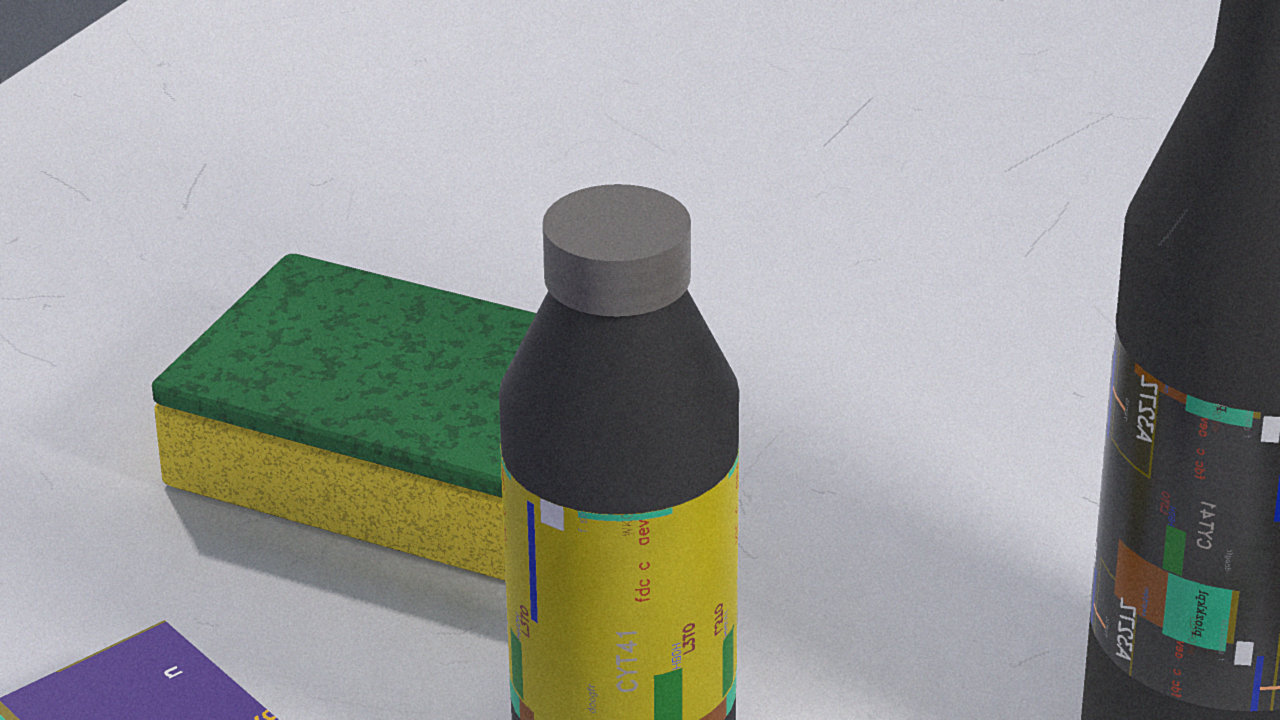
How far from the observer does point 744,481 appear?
811 mm

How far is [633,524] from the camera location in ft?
2.182

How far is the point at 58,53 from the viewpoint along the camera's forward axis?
1.002 meters

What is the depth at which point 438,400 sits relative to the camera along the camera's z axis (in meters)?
0.786

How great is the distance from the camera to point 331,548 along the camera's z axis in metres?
0.789

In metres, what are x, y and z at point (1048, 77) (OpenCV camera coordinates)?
(0.124, -0.086, 0.984)

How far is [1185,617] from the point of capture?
0.665 meters

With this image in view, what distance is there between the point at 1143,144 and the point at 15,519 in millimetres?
352

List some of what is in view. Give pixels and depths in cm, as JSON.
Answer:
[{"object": "bottle", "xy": [620, 476], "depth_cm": 65.8}]

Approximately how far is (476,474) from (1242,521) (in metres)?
0.196

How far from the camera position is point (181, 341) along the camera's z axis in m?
0.866

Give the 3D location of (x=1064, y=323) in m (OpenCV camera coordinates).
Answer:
(0.114, -0.010, 0.870)

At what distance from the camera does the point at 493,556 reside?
0.772 metres

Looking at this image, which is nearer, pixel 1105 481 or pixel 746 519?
pixel 1105 481

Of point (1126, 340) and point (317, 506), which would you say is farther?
point (317, 506)

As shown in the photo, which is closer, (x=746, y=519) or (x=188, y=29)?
(x=746, y=519)

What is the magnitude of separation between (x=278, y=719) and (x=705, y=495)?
110mm

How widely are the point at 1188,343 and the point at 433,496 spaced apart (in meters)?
0.212
